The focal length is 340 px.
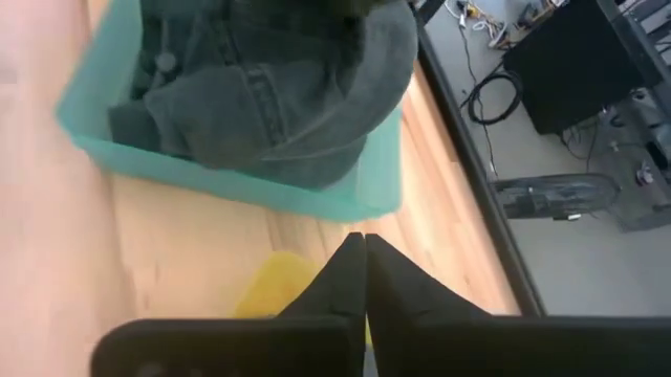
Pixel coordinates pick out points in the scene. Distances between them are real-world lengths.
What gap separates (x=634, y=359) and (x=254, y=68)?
0.776 feet

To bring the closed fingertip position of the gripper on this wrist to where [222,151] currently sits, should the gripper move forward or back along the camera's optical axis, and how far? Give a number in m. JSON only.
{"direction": "forward", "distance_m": 0.127}

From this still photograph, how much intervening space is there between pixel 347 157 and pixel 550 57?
7.258ft

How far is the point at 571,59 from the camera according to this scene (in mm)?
1907

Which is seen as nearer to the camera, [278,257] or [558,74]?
[278,257]

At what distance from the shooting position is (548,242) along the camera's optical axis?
194.3 cm

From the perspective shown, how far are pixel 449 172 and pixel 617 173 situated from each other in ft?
8.954

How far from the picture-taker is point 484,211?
43.5 cm

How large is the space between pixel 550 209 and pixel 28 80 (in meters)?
1.458

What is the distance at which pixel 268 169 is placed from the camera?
0.279 m

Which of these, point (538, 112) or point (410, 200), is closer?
point (410, 200)

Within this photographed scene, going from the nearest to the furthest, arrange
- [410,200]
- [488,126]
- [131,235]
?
[131,235]
[410,200]
[488,126]

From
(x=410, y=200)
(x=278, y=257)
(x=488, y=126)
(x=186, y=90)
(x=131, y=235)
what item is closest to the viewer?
(x=186, y=90)

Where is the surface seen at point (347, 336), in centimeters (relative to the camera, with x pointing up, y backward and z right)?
(-1.5, -3.5, 0.1)

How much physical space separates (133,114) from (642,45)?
8.294 ft

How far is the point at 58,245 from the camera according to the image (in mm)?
238

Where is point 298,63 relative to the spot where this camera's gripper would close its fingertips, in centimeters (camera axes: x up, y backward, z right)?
(10.8, -13.1, -3.6)

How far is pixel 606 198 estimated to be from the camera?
121.8cm

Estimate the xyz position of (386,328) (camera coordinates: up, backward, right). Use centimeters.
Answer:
(-3.1, -7.7, 1.2)

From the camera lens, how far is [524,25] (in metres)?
2.460

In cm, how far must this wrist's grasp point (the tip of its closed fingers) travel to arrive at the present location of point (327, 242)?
22.1

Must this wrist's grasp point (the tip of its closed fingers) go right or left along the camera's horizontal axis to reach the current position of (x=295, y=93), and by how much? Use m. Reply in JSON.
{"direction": "left", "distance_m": 0.037}

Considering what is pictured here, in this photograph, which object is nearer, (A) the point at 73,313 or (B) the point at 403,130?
(A) the point at 73,313

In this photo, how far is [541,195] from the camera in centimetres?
127.7

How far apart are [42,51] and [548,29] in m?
2.378

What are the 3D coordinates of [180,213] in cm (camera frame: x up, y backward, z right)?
(-1.9, -28.0, -12.6)

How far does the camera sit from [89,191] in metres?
0.258
